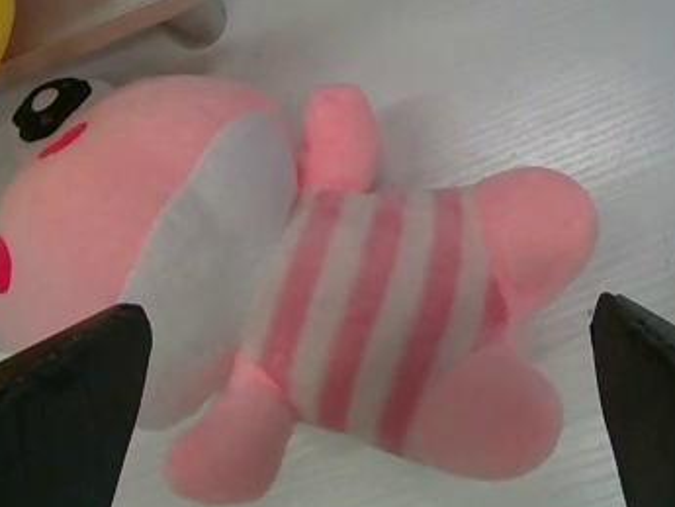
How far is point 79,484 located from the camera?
0.122 meters

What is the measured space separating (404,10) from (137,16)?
0.101 meters

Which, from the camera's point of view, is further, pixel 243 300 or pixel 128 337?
pixel 243 300

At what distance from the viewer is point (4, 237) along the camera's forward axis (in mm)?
219

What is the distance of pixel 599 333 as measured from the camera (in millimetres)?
143

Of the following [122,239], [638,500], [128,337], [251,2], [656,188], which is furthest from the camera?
[251,2]

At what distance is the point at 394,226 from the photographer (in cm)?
21.9

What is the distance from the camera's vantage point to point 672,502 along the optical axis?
10.6 cm

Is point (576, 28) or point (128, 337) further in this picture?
point (576, 28)

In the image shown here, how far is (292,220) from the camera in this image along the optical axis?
22.5 cm

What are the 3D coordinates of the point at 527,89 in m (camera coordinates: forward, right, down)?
(0.278, 0.070, -0.060)

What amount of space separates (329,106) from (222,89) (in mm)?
34

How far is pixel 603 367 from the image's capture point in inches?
5.57

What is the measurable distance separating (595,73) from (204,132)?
0.148 meters

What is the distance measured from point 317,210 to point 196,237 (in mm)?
36

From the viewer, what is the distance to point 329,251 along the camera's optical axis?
0.715 ft

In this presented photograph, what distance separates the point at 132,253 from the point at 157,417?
0.054 metres

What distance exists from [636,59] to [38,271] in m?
0.212

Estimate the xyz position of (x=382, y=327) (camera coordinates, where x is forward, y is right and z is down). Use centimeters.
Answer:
(21.4, 1.3, 2.0)

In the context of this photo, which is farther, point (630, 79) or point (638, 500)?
point (630, 79)

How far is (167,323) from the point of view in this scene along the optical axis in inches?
8.39

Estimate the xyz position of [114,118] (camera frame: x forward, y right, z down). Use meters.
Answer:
(0.211, -0.060, -0.036)

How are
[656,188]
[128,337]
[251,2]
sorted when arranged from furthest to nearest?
[251,2] → [656,188] → [128,337]
